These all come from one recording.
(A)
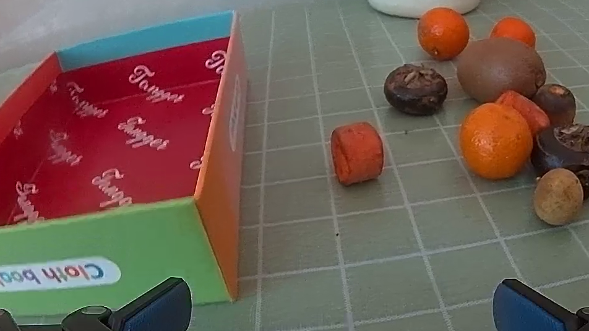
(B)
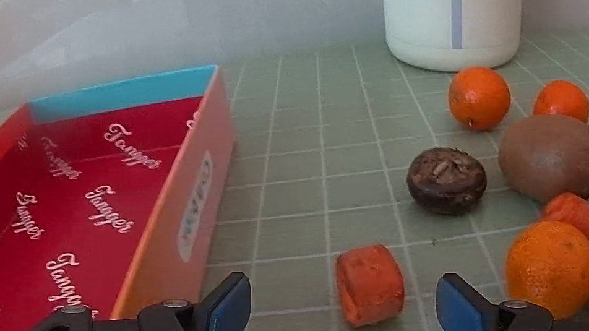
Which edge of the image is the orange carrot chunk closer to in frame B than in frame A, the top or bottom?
bottom
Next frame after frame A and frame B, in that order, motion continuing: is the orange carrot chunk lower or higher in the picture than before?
lower
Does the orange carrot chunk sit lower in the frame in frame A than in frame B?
no
